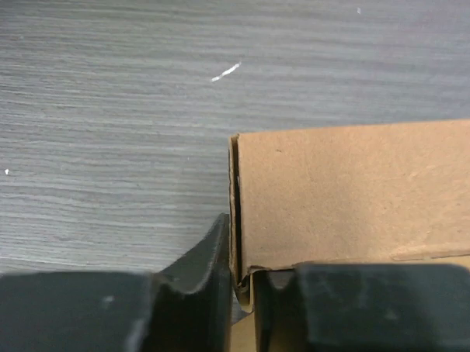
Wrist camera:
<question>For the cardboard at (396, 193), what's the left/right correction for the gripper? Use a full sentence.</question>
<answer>The left-right offset of the cardboard at (396, 193) with respect to the end effector is 0.048 m right.</answer>
